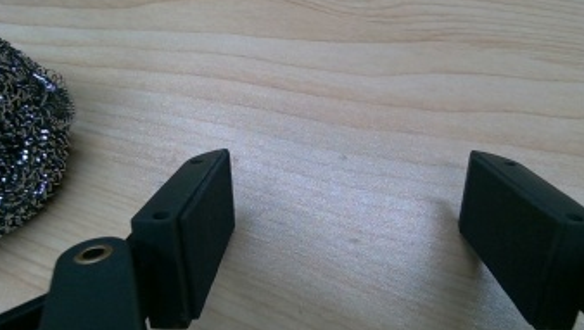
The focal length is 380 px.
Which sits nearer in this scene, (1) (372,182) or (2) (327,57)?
(1) (372,182)

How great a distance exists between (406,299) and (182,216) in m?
0.06

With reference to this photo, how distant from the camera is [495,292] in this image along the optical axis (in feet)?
0.31

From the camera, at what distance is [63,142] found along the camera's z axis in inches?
4.28

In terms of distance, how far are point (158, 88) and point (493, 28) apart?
128 millimetres

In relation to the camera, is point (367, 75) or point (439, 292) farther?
point (367, 75)

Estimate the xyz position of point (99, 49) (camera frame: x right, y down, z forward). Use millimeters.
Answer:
(-71, -43, 143)

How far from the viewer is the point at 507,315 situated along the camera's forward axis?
0.303 feet

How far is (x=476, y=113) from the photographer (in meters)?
0.12

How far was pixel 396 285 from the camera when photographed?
97mm

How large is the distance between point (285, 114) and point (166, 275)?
72 mm

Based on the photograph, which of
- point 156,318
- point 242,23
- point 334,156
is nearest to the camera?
point 156,318

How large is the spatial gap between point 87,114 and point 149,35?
0.04 m

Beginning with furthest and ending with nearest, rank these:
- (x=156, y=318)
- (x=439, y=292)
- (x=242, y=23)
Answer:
(x=242, y=23) → (x=439, y=292) → (x=156, y=318)

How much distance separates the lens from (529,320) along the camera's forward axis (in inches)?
2.65

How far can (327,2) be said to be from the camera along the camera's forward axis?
0.493ft

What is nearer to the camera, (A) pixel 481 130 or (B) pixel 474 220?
(B) pixel 474 220

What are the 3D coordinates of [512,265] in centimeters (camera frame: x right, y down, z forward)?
(4.4, 2.0, 7.2)

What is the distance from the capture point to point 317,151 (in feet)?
0.39

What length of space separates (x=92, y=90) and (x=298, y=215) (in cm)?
8.5

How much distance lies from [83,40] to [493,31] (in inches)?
6.16

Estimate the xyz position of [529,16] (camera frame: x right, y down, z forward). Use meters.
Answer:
(0.096, -0.060, 0.144)

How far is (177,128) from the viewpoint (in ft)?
0.41
